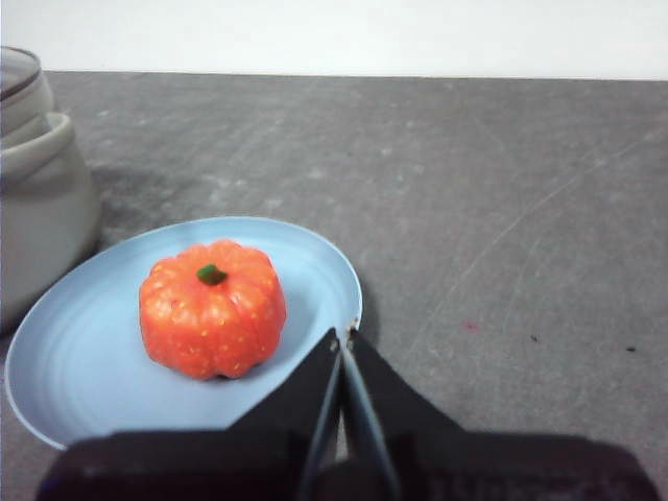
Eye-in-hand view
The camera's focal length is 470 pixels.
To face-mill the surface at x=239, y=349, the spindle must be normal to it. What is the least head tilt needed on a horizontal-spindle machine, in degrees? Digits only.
3
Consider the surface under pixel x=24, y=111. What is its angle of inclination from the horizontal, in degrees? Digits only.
77
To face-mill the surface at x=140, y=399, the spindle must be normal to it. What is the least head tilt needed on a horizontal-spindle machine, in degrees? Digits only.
87
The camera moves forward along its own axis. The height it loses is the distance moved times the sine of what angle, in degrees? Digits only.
36
